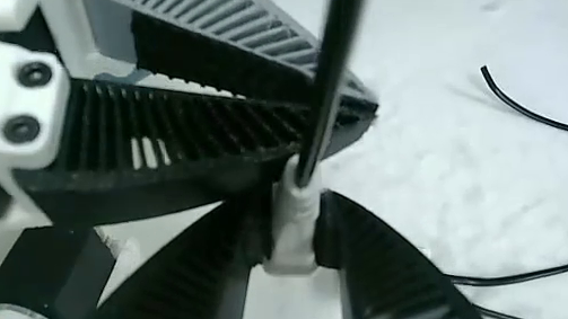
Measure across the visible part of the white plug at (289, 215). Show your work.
Actual size: about 1.1 cm
Opposite edges: (272, 214), (317, 218)
Size in the image = sqrt((317 - 272)^2 + (218 - 214)^2) = 45 px
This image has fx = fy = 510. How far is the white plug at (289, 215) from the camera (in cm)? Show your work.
Depth = focal length * actual size / size in the image = 510 * 1.1 / 45 = 12.5 cm
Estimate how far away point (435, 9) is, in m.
0.505
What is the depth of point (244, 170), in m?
0.107
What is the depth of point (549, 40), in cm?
46.1
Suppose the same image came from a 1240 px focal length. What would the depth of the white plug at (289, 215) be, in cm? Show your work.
Depth = focal length * actual size / size in the image = 1240 * 1.1 / 45 = 30.3 cm
